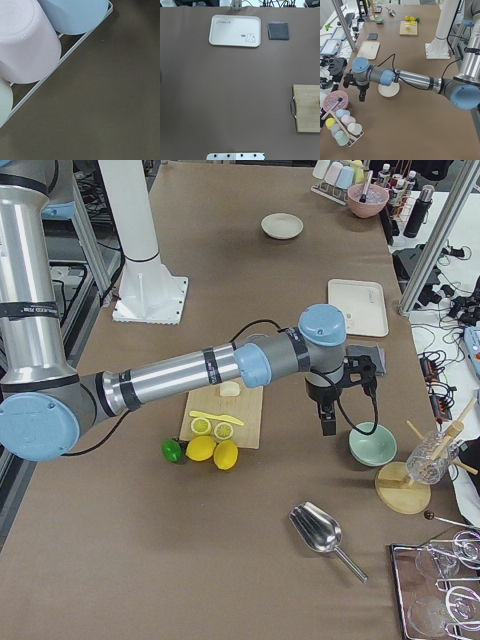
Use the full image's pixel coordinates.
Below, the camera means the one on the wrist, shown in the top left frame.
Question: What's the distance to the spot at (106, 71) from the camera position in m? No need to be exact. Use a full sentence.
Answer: From the viewpoint of this photo, the spot at (106, 71) is 0.45 m away.

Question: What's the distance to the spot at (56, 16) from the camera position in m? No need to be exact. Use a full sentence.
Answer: From the viewpoint of this photo, the spot at (56, 16) is 0.34 m away.

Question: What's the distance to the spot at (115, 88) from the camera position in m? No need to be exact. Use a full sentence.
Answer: From the viewpoint of this photo, the spot at (115, 88) is 0.44 m away.

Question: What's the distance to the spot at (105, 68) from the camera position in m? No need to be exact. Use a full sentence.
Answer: From the viewpoint of this photo, the spot at (105, 68) is 0.45 m away.

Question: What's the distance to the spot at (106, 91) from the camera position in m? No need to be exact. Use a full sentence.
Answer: From the viewpoint of this photo, the spot at (106, 91) is 0.44 m away.

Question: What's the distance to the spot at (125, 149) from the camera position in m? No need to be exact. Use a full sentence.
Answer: From the viewpoint of this photo, the spot at (125, 149) is 0.43 m away.

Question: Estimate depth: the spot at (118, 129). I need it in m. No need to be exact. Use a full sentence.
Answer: In camera coordinates, the spot at (118, 129) has a depth of 0.43 m.

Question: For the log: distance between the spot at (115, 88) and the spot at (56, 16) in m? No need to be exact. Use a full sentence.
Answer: The actual distance between the spot at (115, 88) and the spot at (56, 16) is close to 0.15 m.

